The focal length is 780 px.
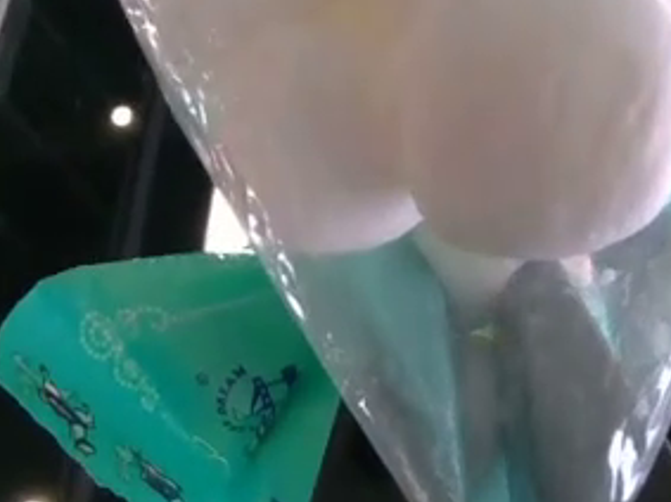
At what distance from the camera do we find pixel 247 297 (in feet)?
0.360

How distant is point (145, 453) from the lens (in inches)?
4.30

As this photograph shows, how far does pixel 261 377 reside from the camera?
10.8cm

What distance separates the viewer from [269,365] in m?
0.108

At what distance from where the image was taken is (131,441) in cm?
10.9

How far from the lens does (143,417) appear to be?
10.6cm

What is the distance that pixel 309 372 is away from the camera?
109mm
